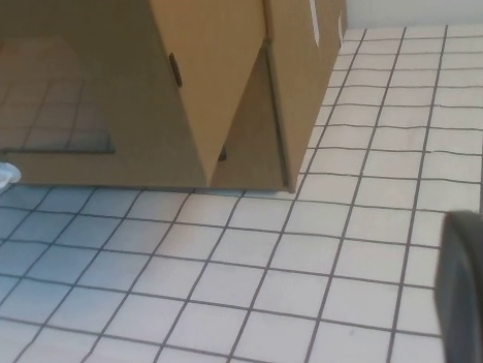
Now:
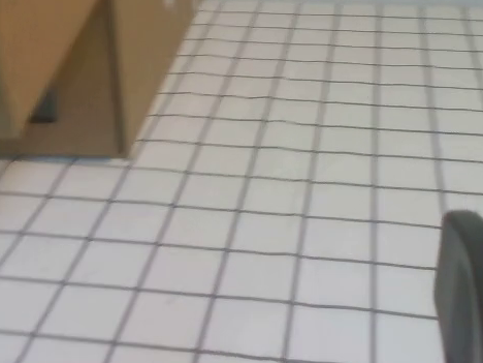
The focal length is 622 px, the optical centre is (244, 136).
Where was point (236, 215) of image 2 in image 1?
[407, 249]
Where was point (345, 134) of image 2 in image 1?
out of view
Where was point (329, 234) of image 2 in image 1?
out of view
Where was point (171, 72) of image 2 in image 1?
[324, 105]
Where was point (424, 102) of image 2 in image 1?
out of view
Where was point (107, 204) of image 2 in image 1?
[279, 235]
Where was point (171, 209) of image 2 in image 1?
[341, 241]
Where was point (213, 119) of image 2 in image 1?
[371, 151]
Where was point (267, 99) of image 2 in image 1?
[425, 129]
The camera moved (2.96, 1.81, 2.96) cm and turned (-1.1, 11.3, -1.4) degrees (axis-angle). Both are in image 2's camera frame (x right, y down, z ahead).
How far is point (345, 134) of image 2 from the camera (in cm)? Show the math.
Match in image 1: out of view, so can't triangulate
Estimated depth ≈ 51.7 cm
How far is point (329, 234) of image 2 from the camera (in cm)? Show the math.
Match in image 1: out of view, so can't triangulate
Estimated depth ≈ 41.9 cm
